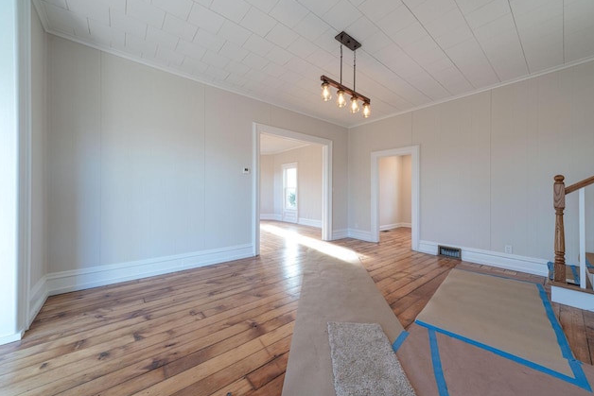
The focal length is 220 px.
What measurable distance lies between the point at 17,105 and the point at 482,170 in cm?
557

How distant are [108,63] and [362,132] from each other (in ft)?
15.8

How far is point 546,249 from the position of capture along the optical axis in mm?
3075

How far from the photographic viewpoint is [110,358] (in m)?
1.51

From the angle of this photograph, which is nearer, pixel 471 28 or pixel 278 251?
pixel 471 28

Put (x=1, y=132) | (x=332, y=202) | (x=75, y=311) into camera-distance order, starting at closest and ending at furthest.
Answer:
(x=1, y=132) → (x=75, y=311) → (x=332, y=202)

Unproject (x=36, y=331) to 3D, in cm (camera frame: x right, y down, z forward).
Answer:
(-215, 110, 182)

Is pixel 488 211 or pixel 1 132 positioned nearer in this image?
pixel 1 132

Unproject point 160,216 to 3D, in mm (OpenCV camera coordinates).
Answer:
(-1929, 269, 3110)

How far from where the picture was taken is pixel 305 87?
3.66 metres

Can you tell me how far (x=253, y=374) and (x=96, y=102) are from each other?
3387 millimetres

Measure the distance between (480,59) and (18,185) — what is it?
16.2ft

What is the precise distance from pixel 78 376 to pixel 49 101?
9.08ft

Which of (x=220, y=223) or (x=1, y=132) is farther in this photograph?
(x=220, y=223)

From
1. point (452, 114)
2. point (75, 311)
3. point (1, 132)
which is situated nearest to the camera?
point (1, 132)

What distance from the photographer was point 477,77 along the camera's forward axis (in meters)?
3.27

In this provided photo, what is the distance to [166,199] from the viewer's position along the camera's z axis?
3154mm

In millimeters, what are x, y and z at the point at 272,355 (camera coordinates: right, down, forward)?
(-168, 1098, 1523)

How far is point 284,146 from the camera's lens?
320 inches

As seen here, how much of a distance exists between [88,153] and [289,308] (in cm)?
294

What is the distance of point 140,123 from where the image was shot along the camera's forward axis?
295 cm

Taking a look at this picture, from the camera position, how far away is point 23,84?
5.82 feet

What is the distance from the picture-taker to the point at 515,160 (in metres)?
3.32
